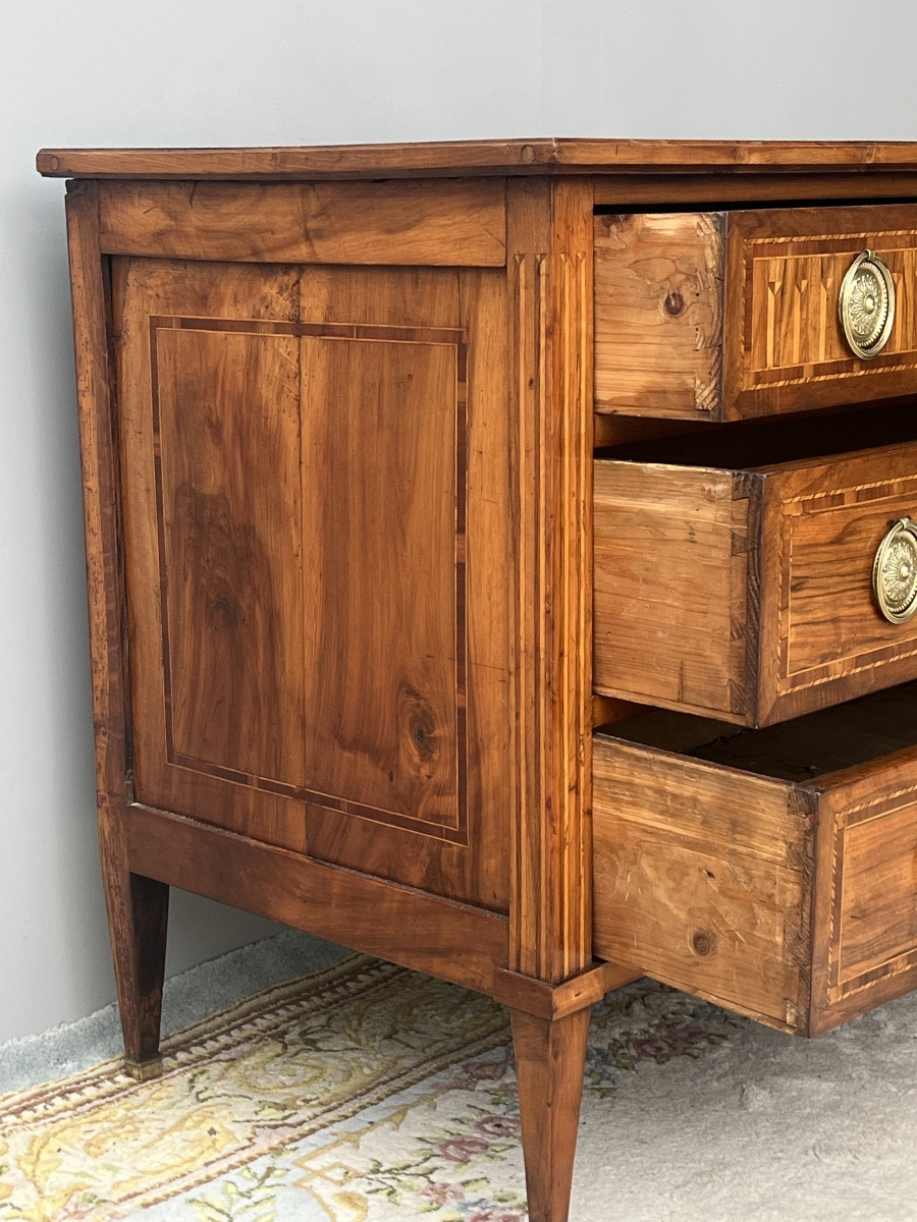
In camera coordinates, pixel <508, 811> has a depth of 207 centimeters.
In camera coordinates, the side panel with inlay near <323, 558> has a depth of 218 centimeters.
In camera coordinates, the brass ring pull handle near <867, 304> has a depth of 202 centimeters.
